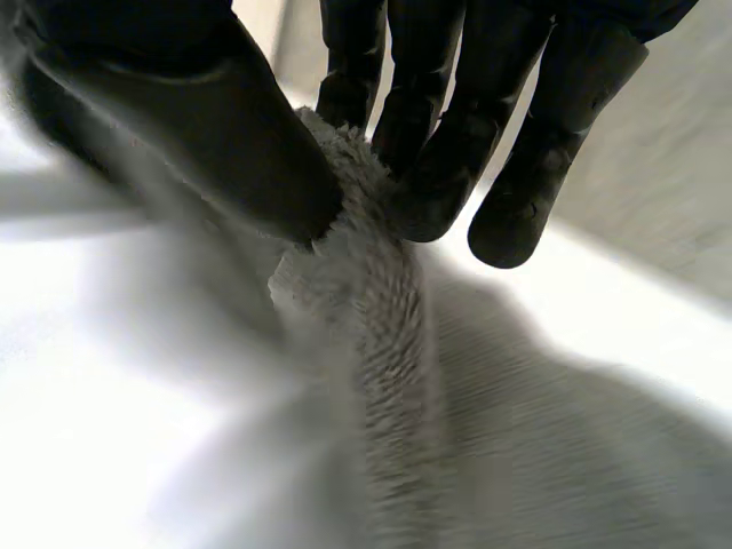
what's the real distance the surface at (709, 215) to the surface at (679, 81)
about 0.162 meters
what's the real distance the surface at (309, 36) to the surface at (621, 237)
about 0.636 meters
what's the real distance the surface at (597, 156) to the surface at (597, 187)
about 0.041 meters
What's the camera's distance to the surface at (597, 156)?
about 0.594 meters
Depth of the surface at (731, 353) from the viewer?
about 0.437 meters
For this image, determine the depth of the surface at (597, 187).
about 0.602 meters
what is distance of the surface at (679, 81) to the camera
about 0.524 meters
